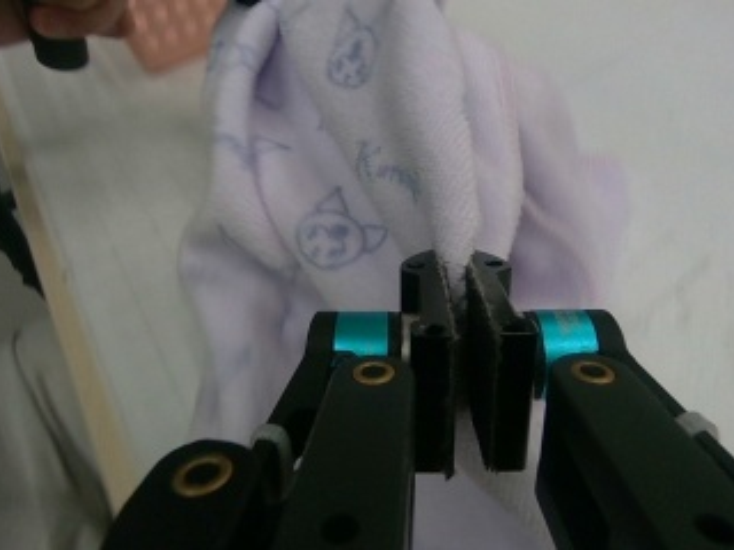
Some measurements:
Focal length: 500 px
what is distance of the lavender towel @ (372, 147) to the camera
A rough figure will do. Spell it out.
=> Fifteen centimetres
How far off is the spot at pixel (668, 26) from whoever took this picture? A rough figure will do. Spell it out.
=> Thirty centimetres
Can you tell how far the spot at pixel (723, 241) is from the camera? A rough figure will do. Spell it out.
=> Twenty-one centimetres
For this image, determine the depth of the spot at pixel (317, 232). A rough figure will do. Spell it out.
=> Seventeen centimetres
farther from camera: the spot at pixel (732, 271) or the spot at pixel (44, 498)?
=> The spot at pixel (44, 498)
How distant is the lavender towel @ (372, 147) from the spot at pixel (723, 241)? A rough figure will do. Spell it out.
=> Sixteen centimetres
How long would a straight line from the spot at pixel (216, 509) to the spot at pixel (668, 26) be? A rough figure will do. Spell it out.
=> Thirty-seven centimetres
